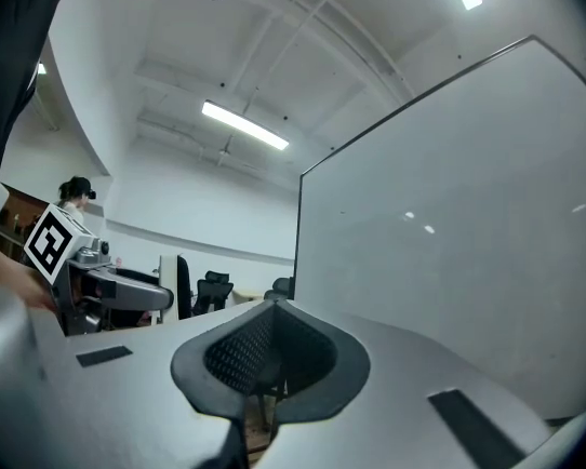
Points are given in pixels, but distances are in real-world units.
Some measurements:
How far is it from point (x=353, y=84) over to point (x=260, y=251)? about 333.9 cm
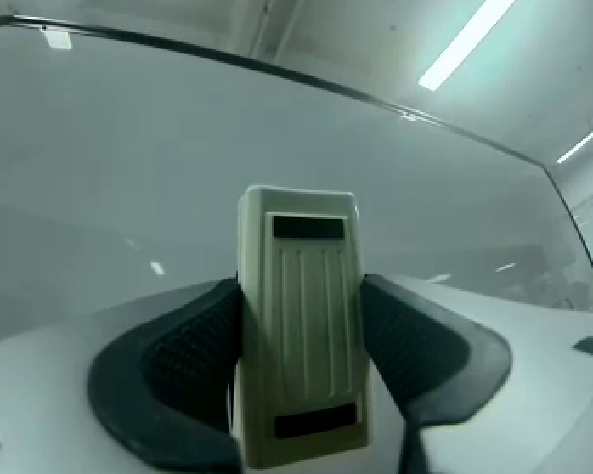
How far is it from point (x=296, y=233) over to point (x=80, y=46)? about 34.9 cm
